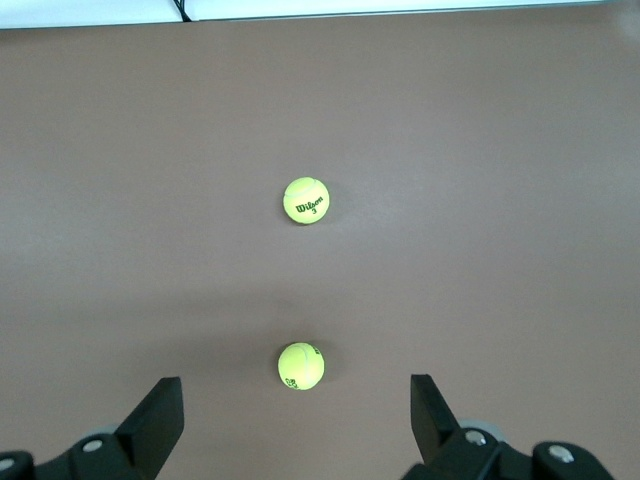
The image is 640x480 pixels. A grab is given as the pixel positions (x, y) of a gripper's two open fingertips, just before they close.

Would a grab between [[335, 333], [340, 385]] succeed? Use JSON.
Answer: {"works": false, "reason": "misses"}

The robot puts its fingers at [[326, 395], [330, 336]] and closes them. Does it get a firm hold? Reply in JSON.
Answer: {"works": false, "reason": "slips"}

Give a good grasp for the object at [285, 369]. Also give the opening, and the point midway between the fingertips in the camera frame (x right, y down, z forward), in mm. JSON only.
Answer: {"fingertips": [[272, 361], [329, 366]], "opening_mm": 86, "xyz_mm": [-32, 183, 578]}

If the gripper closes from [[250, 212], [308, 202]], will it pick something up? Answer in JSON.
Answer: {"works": false, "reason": "finger_hits_object"}

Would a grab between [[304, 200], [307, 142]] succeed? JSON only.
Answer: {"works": false, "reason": "finger_hits_object"}

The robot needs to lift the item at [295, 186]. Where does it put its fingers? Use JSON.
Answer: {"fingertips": [[277, 204], [335, 197]]}

